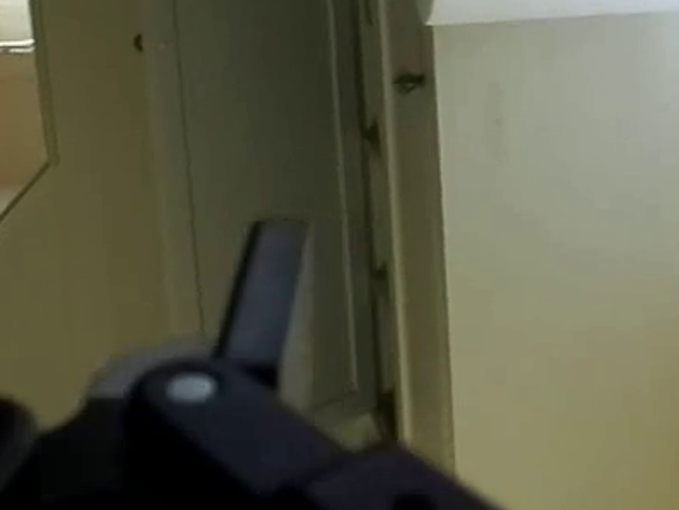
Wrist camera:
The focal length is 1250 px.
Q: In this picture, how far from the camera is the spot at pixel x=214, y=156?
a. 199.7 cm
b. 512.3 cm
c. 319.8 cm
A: a.
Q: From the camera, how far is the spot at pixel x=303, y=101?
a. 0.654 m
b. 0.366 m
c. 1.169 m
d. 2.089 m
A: d.
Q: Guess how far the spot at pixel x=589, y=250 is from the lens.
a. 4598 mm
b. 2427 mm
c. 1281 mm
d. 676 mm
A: c.
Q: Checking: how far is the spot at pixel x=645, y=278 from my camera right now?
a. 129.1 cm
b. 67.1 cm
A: a.
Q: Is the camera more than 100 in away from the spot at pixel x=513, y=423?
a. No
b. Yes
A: a.
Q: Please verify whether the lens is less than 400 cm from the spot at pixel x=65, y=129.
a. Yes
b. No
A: a.
